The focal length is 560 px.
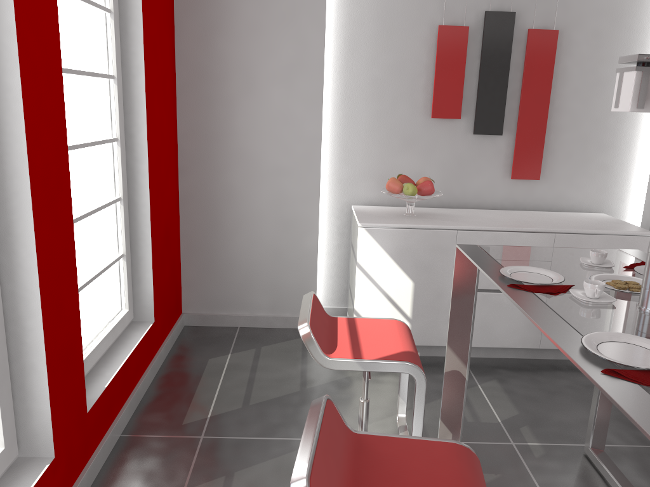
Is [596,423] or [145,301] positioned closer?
[596,423]

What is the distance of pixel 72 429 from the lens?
2.17 meters

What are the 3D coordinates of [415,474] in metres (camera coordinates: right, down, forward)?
(0.21, 0.54, 1.30)

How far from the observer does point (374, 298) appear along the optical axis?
3503mm

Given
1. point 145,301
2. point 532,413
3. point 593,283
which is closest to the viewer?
point 593,283

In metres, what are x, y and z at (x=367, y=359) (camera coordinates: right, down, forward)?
(0.14, 0.39, 1.88)

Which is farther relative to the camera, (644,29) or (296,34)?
(644,29)

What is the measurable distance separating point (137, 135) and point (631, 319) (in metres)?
2.49

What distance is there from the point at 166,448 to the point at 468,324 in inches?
58.6

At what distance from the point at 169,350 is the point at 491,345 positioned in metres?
2.05

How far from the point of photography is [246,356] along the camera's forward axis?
356cm

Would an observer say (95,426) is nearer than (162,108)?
Yes

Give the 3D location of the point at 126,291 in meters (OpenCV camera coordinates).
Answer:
(-1.10, 0.27, 3.11)

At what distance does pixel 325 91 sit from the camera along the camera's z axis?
3858mm

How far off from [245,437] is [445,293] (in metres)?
1.52

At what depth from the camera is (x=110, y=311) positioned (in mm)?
2904

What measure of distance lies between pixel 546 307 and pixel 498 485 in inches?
44.6

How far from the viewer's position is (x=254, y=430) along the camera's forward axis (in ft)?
9.06

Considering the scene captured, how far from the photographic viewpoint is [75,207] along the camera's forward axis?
2427 millimetres

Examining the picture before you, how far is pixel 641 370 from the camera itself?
1.29m

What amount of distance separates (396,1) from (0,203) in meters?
2.86

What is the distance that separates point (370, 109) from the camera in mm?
3891

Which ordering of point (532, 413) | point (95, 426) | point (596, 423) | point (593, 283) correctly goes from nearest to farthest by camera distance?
point (593, 283), point (95, 426), point (596, 423), point (532, 413)
